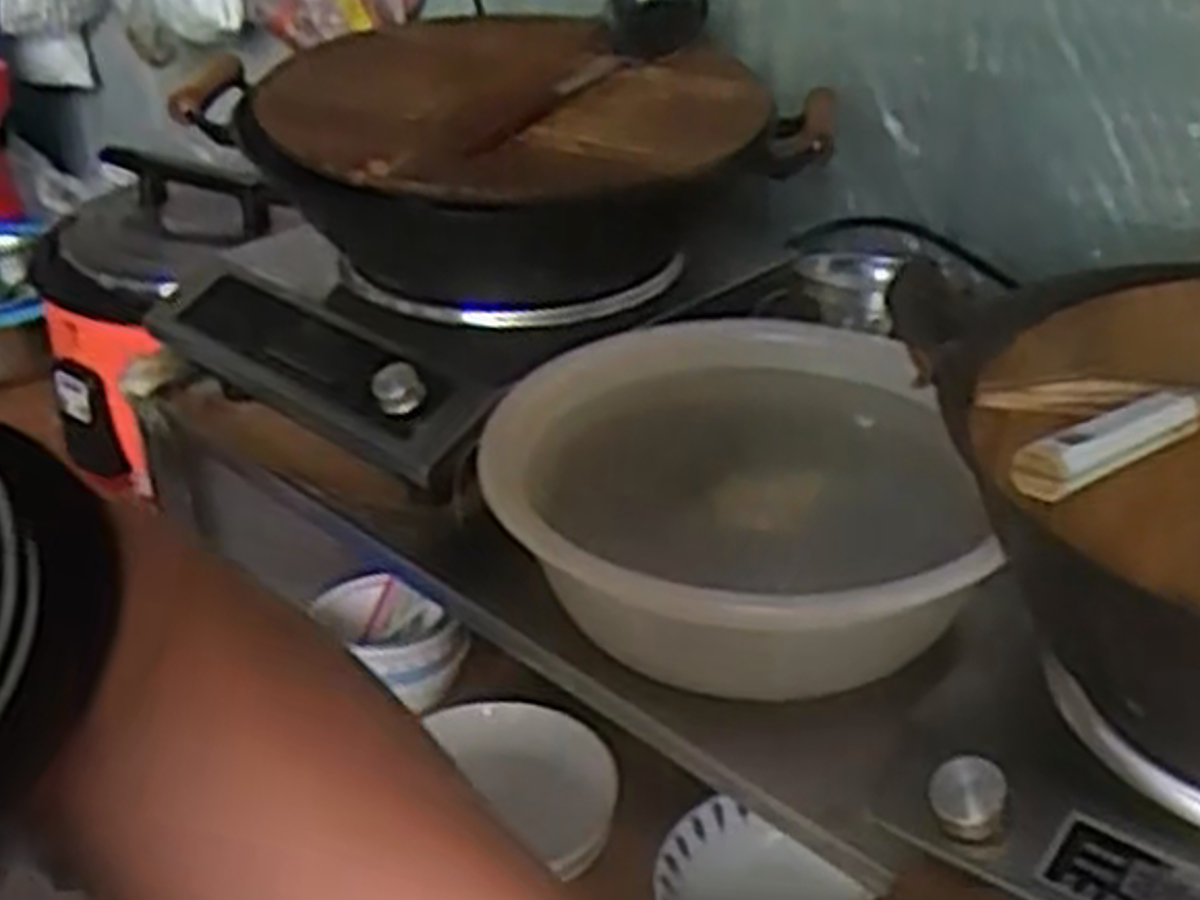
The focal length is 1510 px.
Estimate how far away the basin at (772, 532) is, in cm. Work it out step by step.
Opposite edges: (483, 502), (982, 502)
True span: about 31.6 cm
Span in pixels = 982 - 483 = 499 px
Distance = focal length * true span / span in pixels = 1510 * 31.6 / 499 = 95.6 cm
